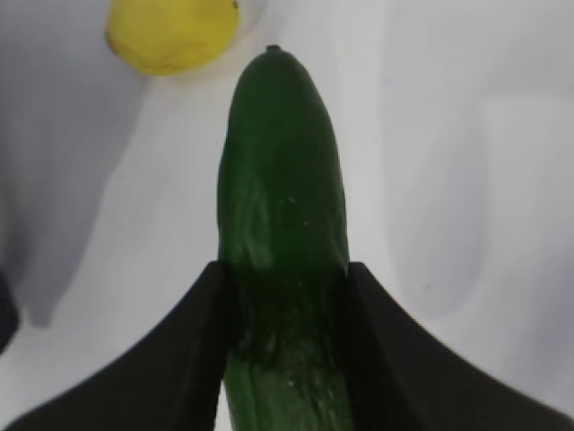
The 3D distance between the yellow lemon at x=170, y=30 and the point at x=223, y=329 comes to 189 mm.
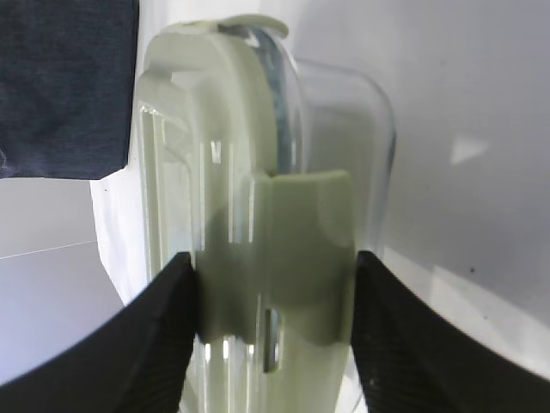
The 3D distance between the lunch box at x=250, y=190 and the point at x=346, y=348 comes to 54 mm.
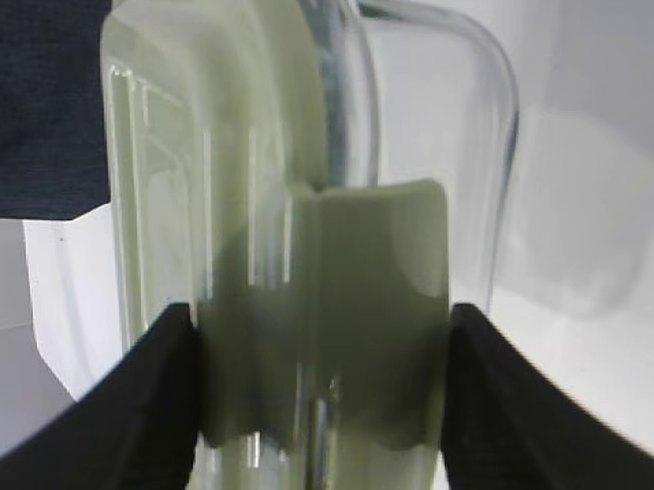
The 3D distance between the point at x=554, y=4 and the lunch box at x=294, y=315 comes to 135 mm.
